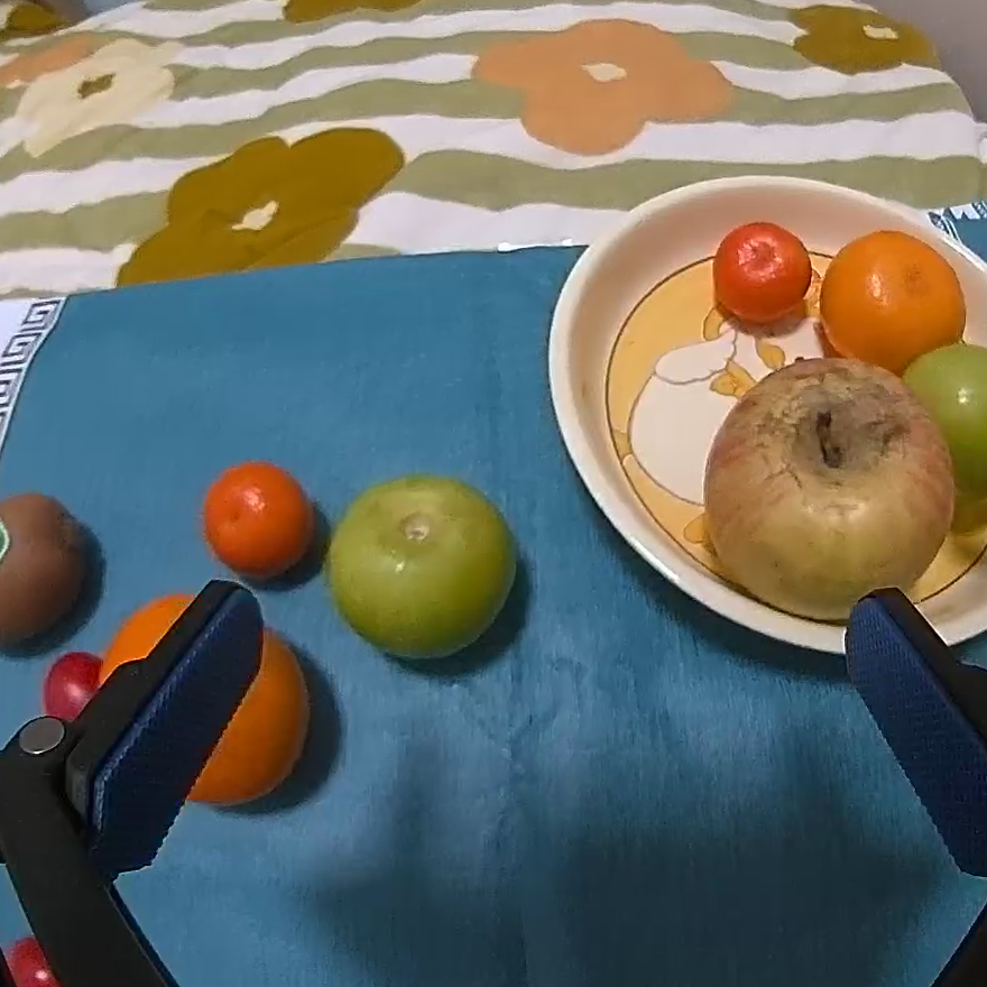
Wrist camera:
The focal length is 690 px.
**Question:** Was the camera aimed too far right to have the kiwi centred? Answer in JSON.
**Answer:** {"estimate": "yes"}

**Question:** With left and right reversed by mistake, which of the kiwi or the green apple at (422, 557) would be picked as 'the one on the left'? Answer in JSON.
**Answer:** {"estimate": "the green apple"}

